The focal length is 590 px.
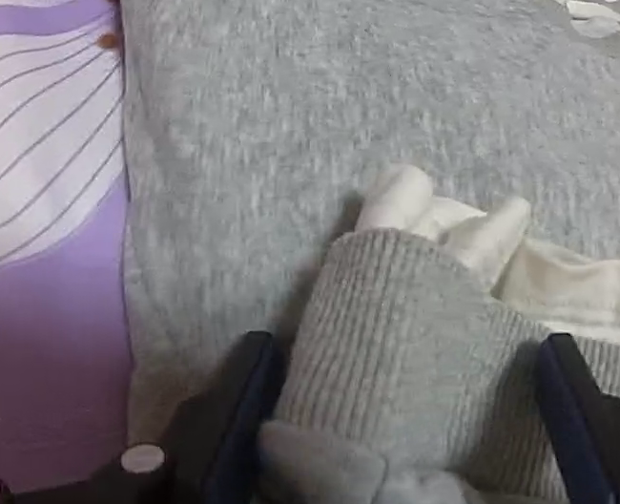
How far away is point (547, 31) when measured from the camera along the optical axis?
21.0 centimetres

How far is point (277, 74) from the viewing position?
0.494 feet

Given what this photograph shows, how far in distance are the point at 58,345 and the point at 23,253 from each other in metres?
0.022

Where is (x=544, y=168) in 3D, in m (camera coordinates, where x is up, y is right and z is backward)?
(0.022, 0.063, -0.148)

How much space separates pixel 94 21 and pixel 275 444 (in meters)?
0.129

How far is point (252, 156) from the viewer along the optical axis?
0.136m

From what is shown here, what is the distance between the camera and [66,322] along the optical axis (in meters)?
0.120

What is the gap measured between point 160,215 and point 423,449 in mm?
73

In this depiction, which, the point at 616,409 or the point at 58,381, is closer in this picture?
the point at 616,409

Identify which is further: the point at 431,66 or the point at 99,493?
the point at 431,66

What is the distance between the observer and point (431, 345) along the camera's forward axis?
0.107 meters

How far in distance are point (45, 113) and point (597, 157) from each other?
6.15 inches

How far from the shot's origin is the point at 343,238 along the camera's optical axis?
0.119 m

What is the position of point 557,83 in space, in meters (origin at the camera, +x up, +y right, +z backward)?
(0.054, 0.079, -0.170)

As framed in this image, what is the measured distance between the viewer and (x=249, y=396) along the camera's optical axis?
0.319 ft

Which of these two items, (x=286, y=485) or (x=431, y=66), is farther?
(x=431, y=66)

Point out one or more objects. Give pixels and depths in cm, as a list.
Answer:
- gray sweater [381, 83]: 15.5 cm

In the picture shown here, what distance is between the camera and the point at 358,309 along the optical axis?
0.353ft
